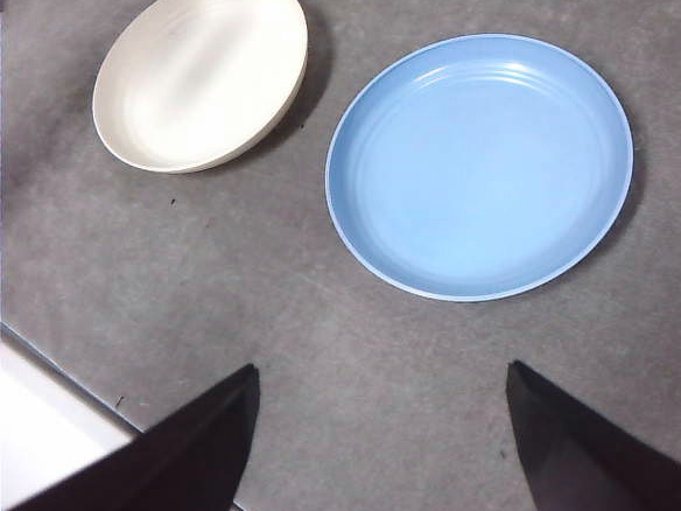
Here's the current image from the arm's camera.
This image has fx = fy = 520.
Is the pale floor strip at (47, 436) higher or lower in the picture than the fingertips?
Lower
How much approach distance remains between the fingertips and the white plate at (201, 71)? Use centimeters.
39.3 centimeters
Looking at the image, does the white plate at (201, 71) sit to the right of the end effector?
No
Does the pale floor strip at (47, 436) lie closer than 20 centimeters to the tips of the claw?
No
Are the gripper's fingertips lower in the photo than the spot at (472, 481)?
No
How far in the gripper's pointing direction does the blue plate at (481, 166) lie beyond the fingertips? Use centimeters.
26.2 centimeters
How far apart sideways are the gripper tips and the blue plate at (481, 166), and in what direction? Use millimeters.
69 millimeters to the right
